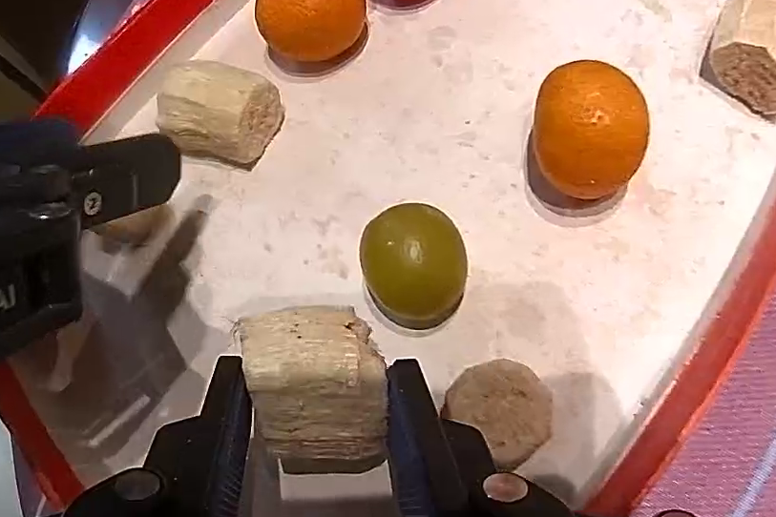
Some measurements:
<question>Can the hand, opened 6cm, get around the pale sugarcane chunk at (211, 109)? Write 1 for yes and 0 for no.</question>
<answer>1</answer>
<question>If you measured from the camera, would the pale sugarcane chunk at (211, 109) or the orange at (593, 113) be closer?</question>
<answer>The orange</answer>
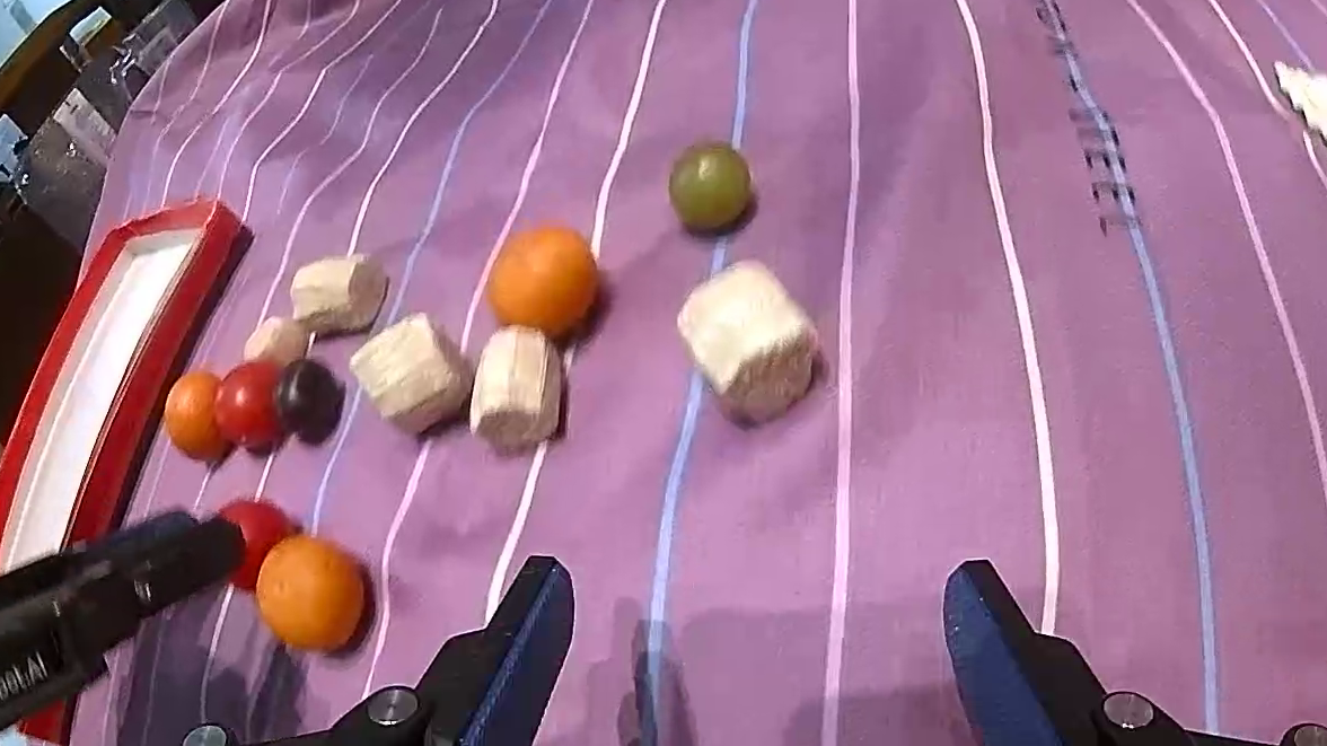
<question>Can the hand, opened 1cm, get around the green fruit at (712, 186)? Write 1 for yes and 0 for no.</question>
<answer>0</answer>
